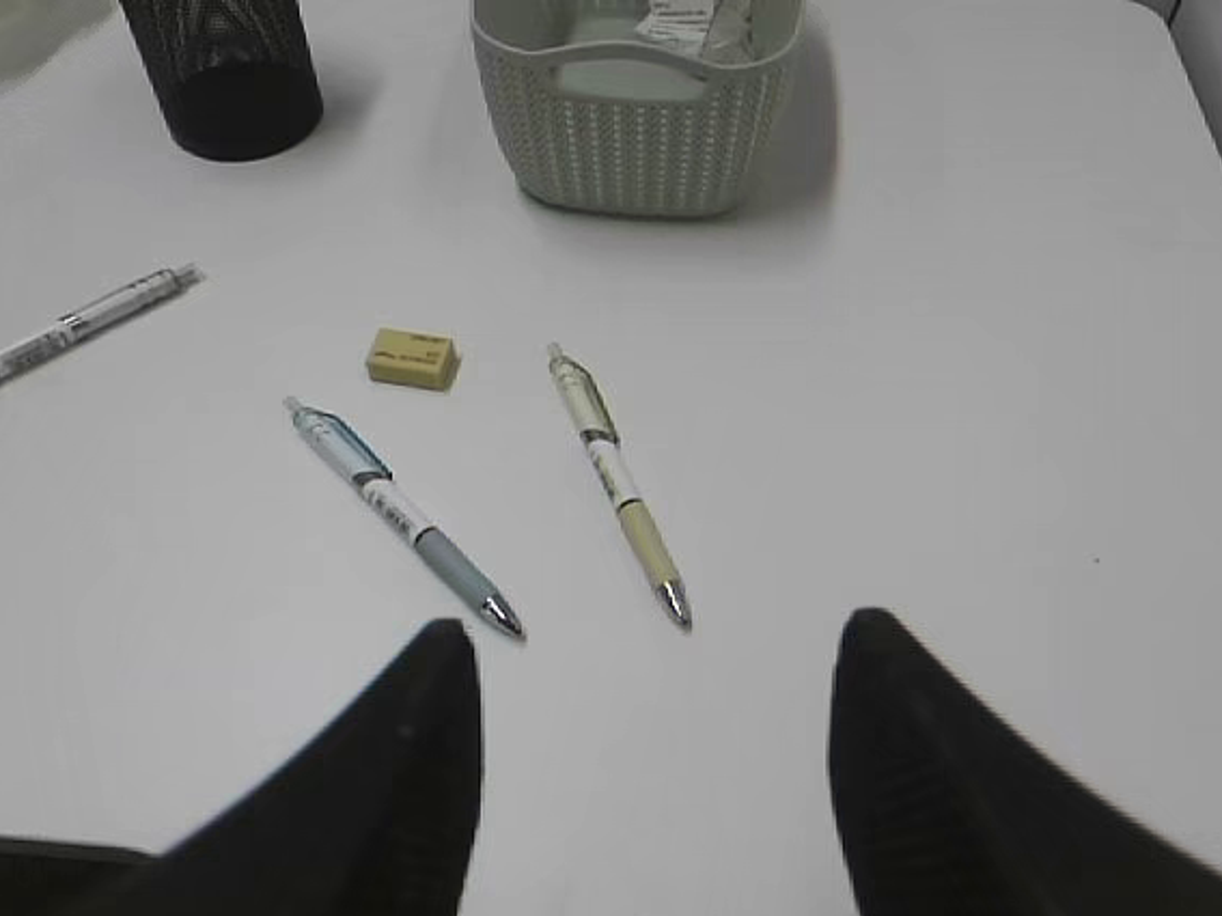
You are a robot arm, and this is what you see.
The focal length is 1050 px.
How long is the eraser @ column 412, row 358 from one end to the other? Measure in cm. 4 centimeters
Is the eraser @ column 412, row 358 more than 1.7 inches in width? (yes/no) No
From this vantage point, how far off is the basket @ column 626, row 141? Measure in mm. 468 millimeters
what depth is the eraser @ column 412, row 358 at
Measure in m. 0.44 meters
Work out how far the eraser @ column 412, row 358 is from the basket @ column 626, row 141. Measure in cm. 14 centimeters
